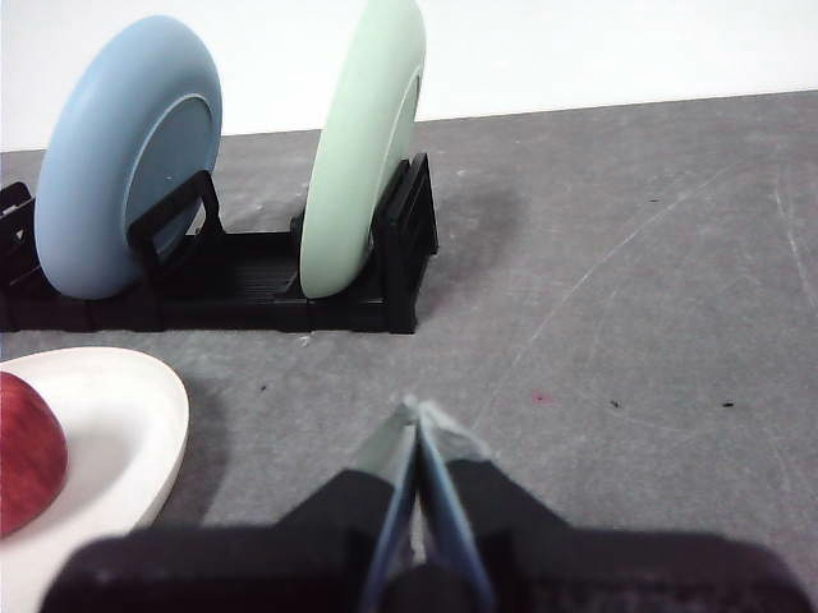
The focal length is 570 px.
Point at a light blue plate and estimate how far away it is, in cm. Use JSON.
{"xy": [137, 128], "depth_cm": 32.8}
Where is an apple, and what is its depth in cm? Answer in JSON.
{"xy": [32, 439], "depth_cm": 25.7}
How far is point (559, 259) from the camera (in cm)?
41.8
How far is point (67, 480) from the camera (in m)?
0.295
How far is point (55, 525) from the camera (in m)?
0.272
